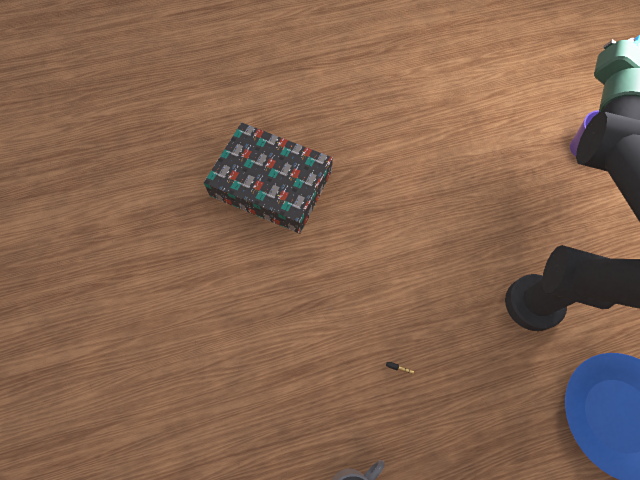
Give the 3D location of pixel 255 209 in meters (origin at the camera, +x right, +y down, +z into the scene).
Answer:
(-0.130, -0.061, 0.895)

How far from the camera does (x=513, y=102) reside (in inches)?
41.03

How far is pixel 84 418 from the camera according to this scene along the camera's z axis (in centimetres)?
77.5

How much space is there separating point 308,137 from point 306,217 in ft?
0.689

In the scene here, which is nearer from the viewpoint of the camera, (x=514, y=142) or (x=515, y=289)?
(x=515, y=289)

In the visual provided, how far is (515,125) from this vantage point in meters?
1.017

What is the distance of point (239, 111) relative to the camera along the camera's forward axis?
1.026 meters

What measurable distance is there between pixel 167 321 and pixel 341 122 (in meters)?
0.569

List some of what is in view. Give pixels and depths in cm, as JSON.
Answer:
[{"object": "mug", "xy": [352, 472], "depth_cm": 69.1}]

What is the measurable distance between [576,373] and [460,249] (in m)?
0.298

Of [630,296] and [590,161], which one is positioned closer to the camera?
[630,296]

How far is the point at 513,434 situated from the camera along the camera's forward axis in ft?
2.529

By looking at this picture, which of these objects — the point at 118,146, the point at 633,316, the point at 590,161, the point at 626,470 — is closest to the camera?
the point at 590,161

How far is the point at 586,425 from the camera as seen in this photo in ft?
2.531

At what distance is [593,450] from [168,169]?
963 mm

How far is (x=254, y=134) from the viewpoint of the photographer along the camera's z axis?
36.68 inches

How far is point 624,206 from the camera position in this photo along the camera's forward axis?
94.1cm

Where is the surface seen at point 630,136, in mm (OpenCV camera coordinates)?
(423, -141, 606)
